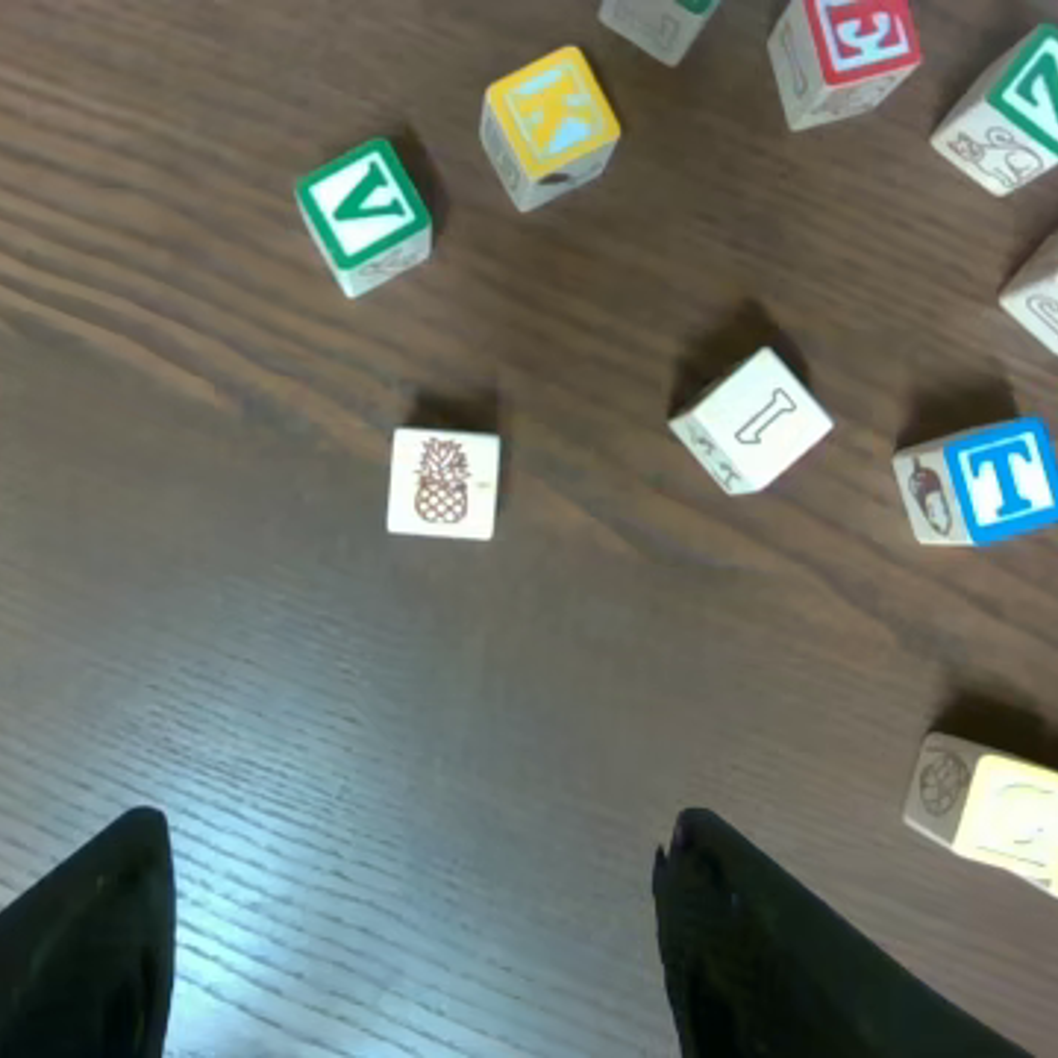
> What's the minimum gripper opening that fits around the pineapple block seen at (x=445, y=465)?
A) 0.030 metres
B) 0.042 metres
A
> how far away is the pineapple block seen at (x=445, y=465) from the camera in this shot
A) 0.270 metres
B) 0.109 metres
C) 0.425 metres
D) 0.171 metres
A
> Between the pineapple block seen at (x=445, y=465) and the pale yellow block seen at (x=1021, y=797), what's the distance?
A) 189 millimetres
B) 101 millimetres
A
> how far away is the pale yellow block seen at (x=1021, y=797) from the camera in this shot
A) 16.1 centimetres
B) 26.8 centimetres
B
